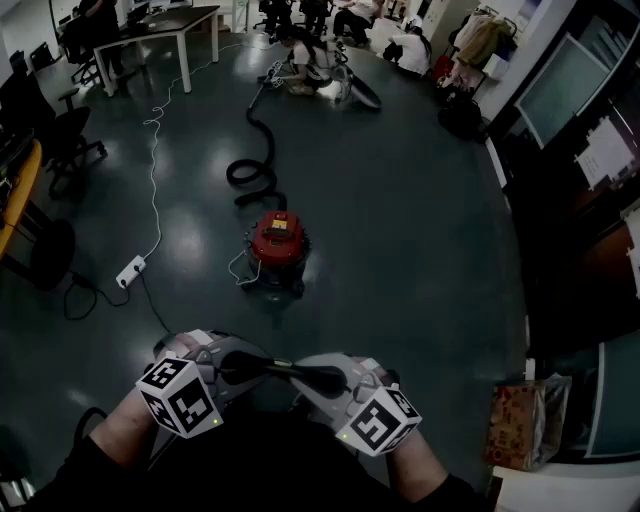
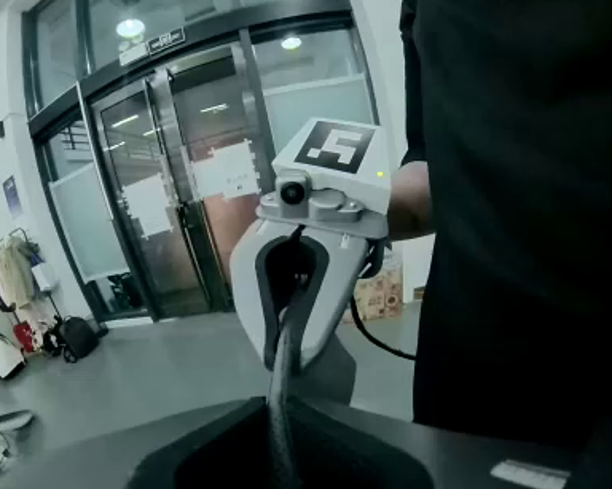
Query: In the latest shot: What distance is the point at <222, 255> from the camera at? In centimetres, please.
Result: Looks like 198 cm.
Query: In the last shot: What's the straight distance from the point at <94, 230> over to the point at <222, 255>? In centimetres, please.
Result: I'd say 137 cm.
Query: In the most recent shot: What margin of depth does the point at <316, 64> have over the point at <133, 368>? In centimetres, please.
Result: Looks like 30 cm.
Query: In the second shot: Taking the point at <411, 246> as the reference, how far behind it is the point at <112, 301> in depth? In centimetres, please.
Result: The point at <112, 301> sits 37 cm further back.
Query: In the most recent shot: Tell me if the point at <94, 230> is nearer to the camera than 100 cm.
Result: no
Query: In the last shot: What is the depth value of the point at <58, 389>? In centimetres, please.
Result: Approximately 113 cm.
